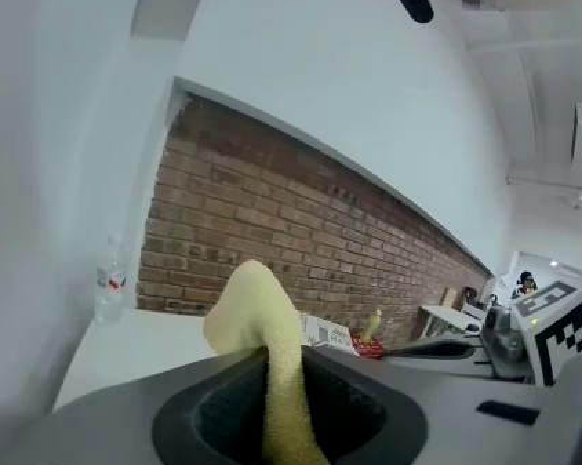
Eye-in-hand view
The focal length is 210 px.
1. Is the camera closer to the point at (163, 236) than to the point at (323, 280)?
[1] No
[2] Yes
2
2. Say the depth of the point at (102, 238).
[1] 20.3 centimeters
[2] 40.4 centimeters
2
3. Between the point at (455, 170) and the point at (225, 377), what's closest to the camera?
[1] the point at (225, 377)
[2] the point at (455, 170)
1
